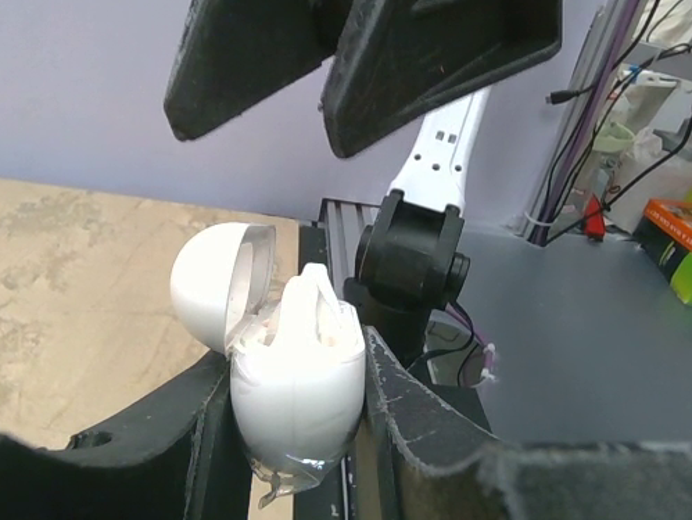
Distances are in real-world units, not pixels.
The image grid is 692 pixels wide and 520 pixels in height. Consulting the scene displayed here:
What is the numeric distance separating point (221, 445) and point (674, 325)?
70.1 cm

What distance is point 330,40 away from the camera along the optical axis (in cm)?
19.4

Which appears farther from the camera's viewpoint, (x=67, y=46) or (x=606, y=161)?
(x=606, y=161)

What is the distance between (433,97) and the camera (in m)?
0.14

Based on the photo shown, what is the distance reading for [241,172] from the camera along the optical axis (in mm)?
721

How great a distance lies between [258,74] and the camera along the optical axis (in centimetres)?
17.0

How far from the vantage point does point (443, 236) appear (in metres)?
0.42

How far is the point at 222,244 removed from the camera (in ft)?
0.32

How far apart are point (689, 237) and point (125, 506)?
0.81m

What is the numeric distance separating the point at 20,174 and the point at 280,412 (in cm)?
75.1

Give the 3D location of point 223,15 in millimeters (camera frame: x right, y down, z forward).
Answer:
(-36, -71, 155)

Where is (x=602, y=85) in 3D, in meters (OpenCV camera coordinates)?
(0.312, -0.212, 0.654)

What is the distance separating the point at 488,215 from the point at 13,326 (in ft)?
1.96

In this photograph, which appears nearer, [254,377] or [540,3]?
[254,377]

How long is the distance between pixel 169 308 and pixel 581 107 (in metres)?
0.54

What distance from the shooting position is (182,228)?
2.096 feet

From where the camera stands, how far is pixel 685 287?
2.283 ft

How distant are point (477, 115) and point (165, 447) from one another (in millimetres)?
431

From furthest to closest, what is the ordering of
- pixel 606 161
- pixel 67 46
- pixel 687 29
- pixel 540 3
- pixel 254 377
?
pixel 606 161
pixel 687 29
pixel 67 46
pixel 540 3
pixel 254 377

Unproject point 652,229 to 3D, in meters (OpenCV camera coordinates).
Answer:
(0.446, -0.044, 0.787)

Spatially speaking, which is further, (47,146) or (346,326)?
(47,146)

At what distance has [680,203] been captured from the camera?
0.79 meters

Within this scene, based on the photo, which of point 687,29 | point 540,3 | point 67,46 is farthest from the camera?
point 687,29
